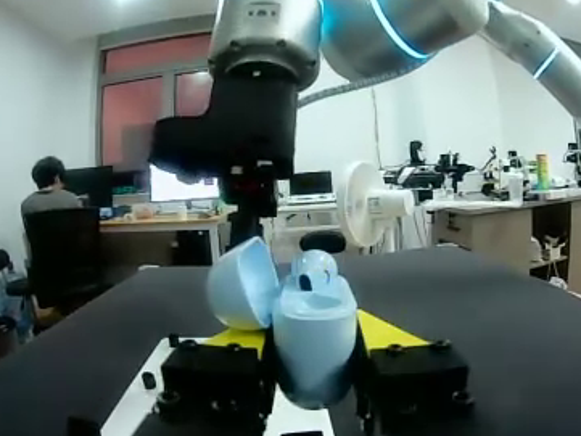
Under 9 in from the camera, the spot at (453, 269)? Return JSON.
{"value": false}

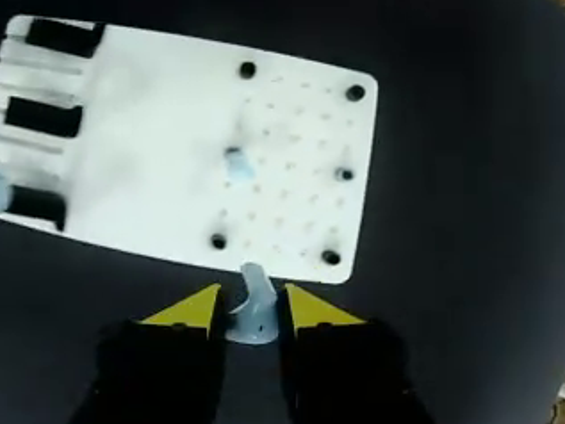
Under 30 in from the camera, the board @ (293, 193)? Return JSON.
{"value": true}

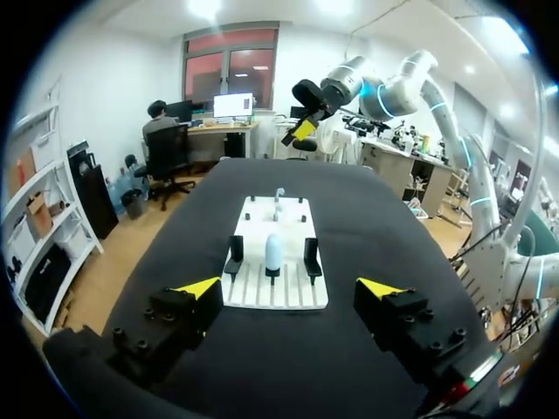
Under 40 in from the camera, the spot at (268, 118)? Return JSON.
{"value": false}

